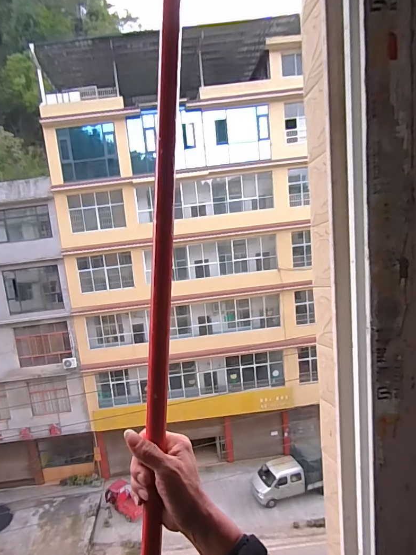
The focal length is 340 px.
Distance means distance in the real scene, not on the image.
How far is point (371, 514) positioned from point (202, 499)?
0.216 m

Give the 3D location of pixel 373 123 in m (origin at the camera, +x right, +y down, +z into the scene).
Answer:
(0.159, -0.144, 0.408)

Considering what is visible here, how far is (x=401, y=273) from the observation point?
1.347ft

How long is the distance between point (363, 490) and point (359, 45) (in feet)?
1.626

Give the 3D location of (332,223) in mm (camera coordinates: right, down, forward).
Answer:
(148, -56, 474)

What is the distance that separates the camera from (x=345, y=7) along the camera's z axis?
438 mm

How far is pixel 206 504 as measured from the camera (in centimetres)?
34.6

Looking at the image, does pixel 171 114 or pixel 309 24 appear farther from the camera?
pixel 309 24

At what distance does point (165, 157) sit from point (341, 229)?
22.6 centimetres

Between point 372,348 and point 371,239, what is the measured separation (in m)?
0.118

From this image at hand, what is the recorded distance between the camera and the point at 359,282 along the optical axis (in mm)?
423

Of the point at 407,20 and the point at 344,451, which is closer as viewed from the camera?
the point at 407,20

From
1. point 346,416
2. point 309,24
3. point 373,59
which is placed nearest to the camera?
point 373,59

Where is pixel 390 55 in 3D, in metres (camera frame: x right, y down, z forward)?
(0.170, -0.205, 0.411)

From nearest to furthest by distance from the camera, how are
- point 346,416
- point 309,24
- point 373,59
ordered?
1. point 373,59
2. point 346,416
3. point 309,24

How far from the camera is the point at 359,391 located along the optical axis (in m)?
0.424

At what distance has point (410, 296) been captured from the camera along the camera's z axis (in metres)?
0.408

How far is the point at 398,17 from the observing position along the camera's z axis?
1.355 ft

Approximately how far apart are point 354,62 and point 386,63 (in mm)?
30

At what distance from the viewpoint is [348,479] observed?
44.8cm

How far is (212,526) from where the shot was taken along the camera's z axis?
334 mm

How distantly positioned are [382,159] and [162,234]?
23.7cm
